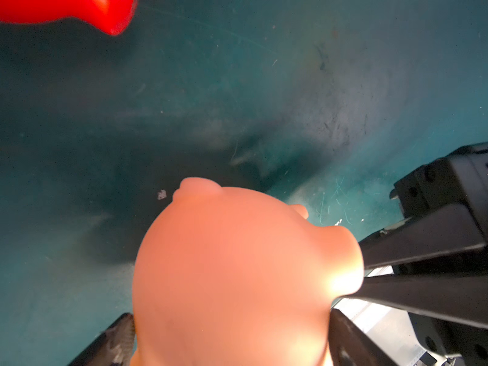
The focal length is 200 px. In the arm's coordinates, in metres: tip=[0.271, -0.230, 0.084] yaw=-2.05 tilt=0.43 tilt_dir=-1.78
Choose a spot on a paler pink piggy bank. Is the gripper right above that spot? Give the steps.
Paler pink piggy bank: pixel (242, 275)
Spot straight below the gripper: (193, 229)
Offset right in the picture ≈ 0.000 m
Offset up in the picture ≈ 0.027 m, ignoring height (the point only appears below the landing spot because of the viewpoint)
Picture right, in the arm's axes = (cos(yaw), sin(yaw)) = (cos(-2.05), sin(-2.05)) = (-0.461, -0.887)
Picture up, in the arm's axes = (-sin(yaw), cos(yaw)) = (0.887, -0.461)
Move = offset right · picture right + offset up · picture up = 0.000 · (-0.461, -0.887) + 0.027 · (0.887, -0.461) = (0.024, -0.012) m
Target = tip + move = (0.271, -0.230) + (0.024, -0.012) = (0.295, -0.242) m
Length of the move = √(0.024² + (-0.012)²) = 0.027 m
Lined up (within 0.02 m)? 0.027 ≥ 0.02, so no
